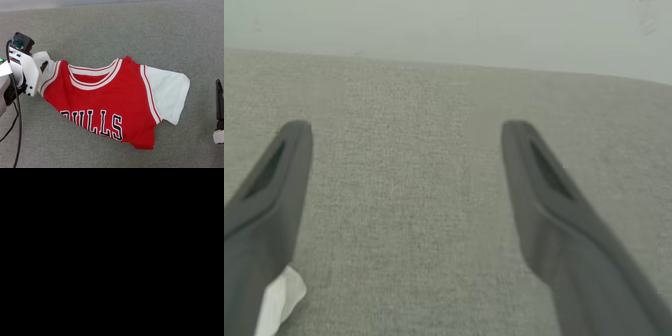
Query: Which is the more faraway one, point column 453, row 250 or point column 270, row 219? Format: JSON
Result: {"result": "point column 453, row 250"}
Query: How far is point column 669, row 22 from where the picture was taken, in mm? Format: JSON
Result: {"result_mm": 603}
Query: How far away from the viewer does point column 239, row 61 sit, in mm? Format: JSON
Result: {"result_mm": 368}
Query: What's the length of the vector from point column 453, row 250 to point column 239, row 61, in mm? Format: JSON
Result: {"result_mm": 247}
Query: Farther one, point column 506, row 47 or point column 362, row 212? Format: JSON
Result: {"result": "point column 506, row 47"}
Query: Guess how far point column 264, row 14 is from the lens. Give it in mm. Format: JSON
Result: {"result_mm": 556}
